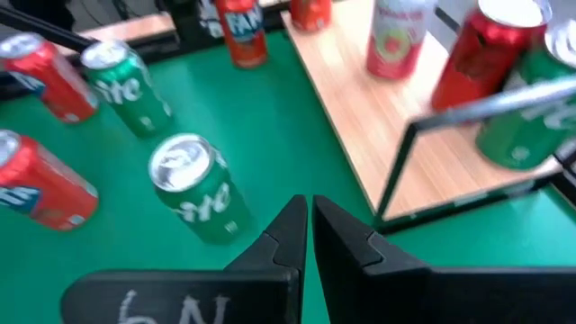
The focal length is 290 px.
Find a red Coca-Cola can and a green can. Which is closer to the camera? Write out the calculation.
Red Coca-Cola can: at (45, 192), depth ~ 29.7 cm
Green can: at (119, 75), depth ~ 34.4 cm
Depths: 29.7 < 34.4
Closer: red Coca-Cola can
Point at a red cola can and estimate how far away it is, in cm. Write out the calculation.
Position in the image: (243, 13)
Edge pixels: (224, 36), (263, 28)
Apparent span = sqrt((263 - 224)**2 + (36 - 28)**2) = 40 px
Real span ~ 6.1 cm
Depth = focal length * real span / apparent span = 290 * 6.1 / 40 = 44.2 cm
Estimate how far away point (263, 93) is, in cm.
45.9
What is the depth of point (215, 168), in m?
0.245
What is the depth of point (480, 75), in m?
0.271
